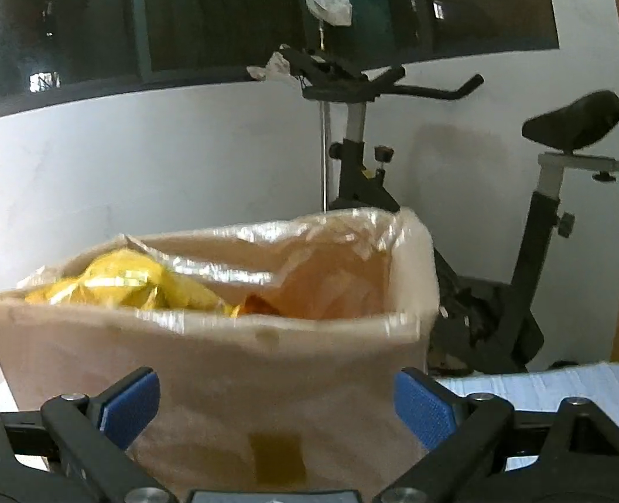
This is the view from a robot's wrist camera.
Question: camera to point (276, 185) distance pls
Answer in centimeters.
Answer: 149.7 cm, roughly.

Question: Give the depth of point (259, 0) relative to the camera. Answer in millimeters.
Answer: I'd say 1502 mm.

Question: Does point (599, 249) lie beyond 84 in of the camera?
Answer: No.

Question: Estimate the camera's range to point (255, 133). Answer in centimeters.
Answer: 143.3 cm or so.

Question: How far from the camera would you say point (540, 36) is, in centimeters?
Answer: About 97.2 cm from the camera.

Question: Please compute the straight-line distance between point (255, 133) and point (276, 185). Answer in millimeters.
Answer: It's about 195 mm.

